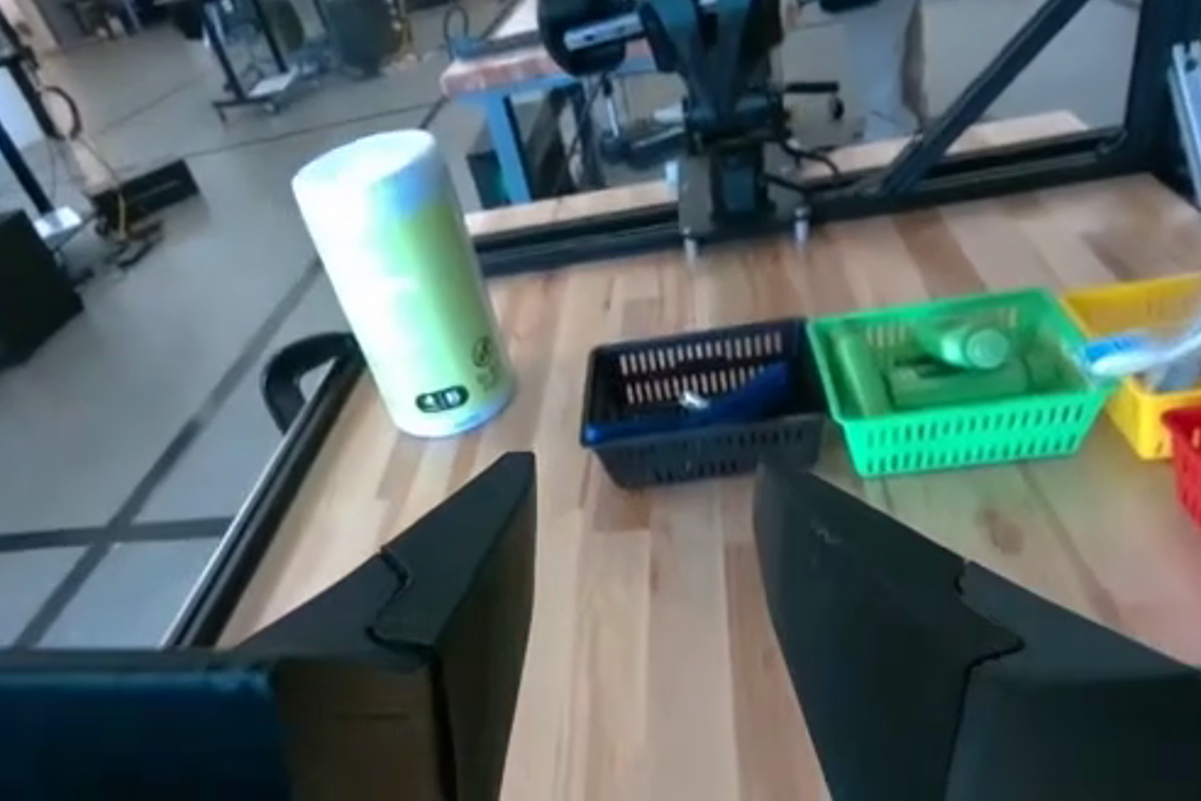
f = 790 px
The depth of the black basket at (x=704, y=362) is 22.9 inches.
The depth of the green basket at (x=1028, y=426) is 17.9 inches.
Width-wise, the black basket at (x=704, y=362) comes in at 6.4 inches.
